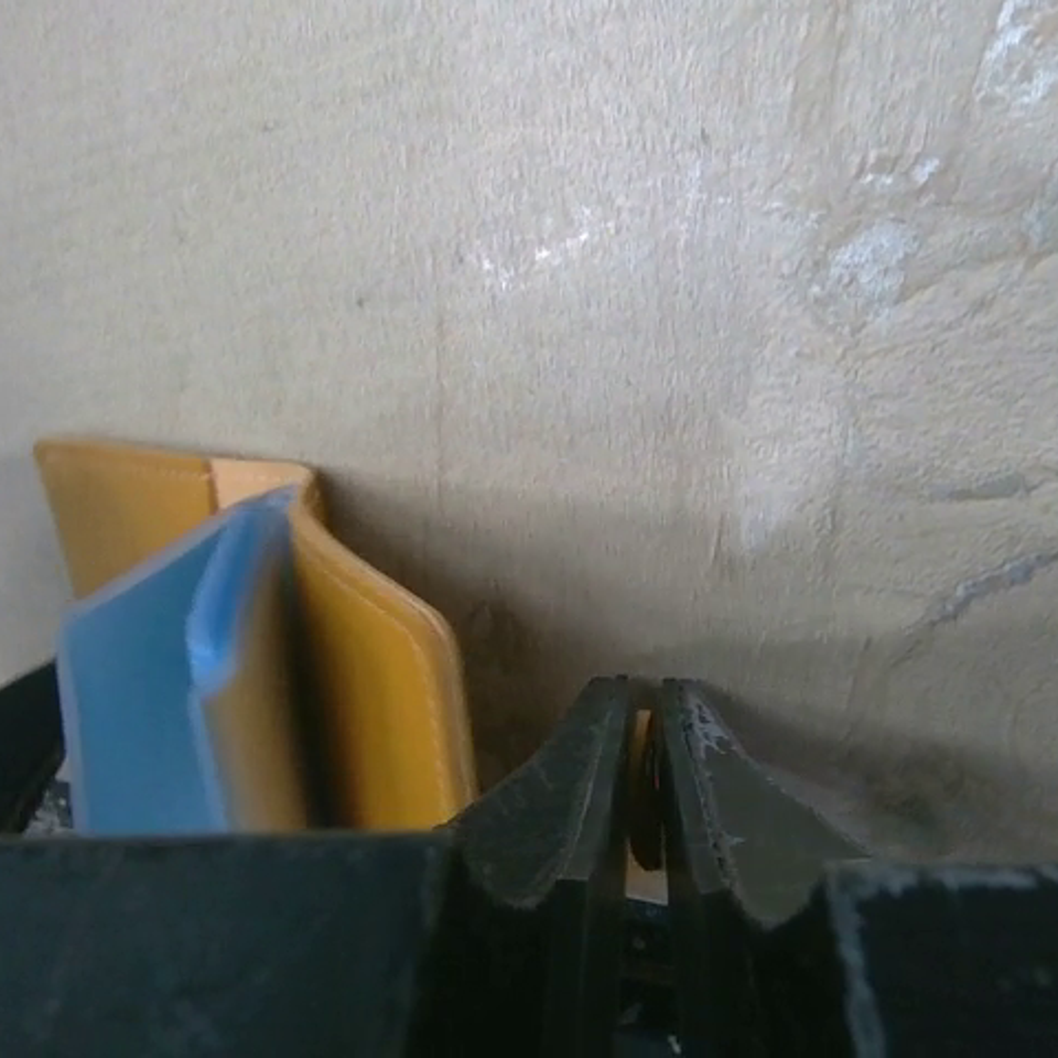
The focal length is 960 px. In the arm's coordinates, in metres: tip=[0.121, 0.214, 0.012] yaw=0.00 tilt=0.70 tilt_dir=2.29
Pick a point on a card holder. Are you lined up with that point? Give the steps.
Card holder: at (347, 644)
Spot straight below the gripper: (665, 696)
Offset right in the image ≈ -0.033 m
Offset up in the image ≈ 0.015 m
Image right, in the arm's axes = (cos(yaw), sin(yaw)) = (cos(0.00), sin(0.00)) = (1.000, 0.000)
Image up, in the arm's axes = (-sin(yaw), cos(yaw)) = (0.000, 1.000)
Move = offset right · image right + offset up · image up = -0.033 · (1.000, 0.000) + 0.015 · (0.000, 1.000) = (-0.033, 0.015) m
New position = tip + move = (0.121, 0.214) + (-0.033, 0.015) = (0.088, 0.229) m
Length of the move = √((-0.033)² + 0.015²) = 0.036 m
Lined up (within 0.02 m)? 0.036 ≥ 0.02, so no
